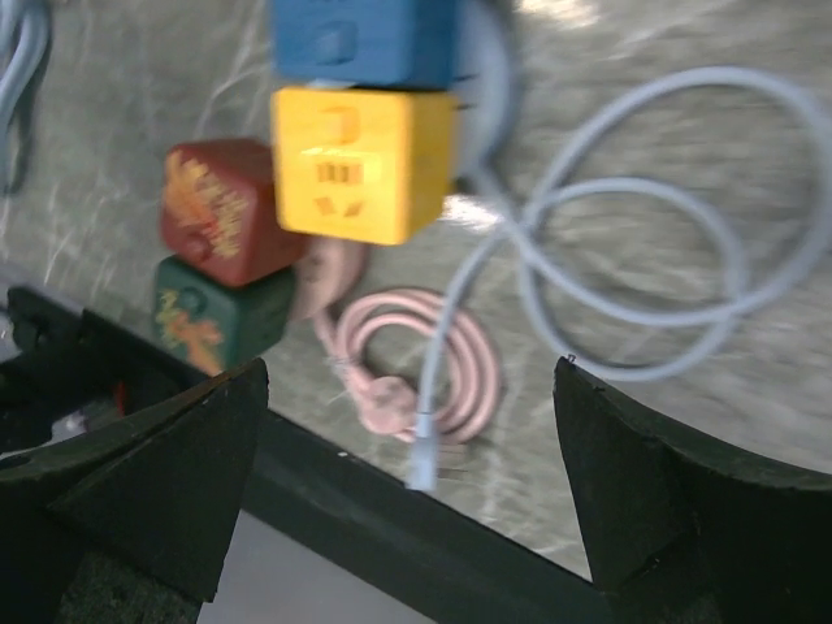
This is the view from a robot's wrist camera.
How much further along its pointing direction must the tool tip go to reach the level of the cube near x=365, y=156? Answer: 0.093 m.
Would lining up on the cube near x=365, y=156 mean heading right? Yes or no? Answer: No.
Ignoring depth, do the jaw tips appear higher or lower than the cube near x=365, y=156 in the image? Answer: Lower.
